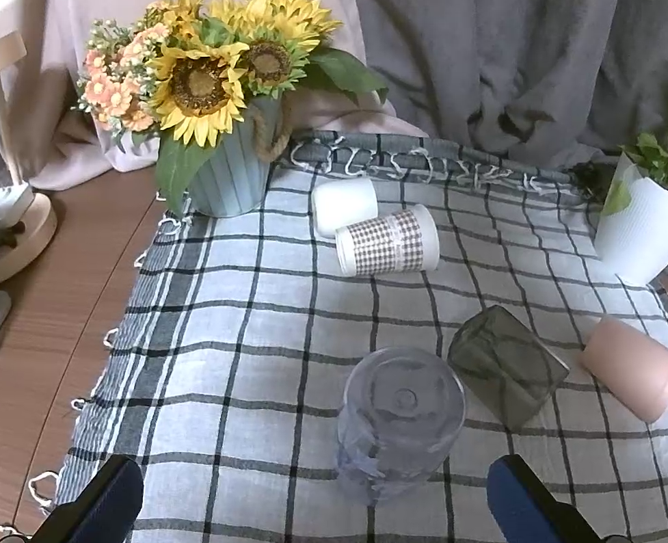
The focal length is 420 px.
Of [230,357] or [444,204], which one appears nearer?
[230,357]

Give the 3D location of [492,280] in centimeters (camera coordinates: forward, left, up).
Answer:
(45.8, -18.1, -0.6)

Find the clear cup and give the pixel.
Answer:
(398, 416)

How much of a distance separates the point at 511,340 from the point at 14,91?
2.453ft

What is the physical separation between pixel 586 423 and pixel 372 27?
1.850 ft

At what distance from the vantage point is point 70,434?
0.959 ft

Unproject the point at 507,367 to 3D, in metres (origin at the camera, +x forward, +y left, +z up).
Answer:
(0.311, -0.141, -0.073)

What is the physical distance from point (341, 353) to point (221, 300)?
132 mm

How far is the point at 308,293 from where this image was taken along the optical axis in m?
0.42

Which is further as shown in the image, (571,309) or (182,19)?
(571,309)

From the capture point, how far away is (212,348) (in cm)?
36.3

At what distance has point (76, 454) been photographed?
275mm

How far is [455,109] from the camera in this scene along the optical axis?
0.55 metres

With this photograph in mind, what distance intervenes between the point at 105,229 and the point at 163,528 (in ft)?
1.30

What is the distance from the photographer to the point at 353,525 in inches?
10.22

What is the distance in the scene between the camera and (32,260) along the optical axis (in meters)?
0.45

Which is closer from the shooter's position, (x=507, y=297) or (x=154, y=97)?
(x=154, y=97)

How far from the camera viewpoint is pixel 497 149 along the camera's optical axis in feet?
1.96
